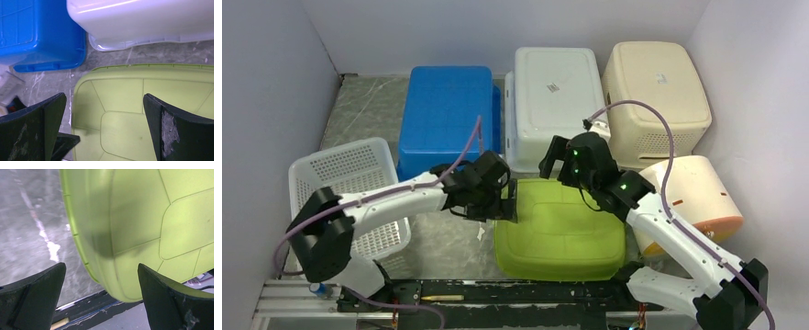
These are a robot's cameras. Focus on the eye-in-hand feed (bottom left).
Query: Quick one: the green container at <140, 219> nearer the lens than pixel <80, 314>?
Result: yes
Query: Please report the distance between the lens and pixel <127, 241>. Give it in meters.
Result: That's 0.143 m.
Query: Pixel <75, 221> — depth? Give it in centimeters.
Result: Its depth is about 18.2 cm.
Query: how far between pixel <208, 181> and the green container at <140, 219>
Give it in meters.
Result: They're about 0.091 m apart.
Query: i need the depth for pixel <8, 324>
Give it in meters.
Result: 0.062 m.
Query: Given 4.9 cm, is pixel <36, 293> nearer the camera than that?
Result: no
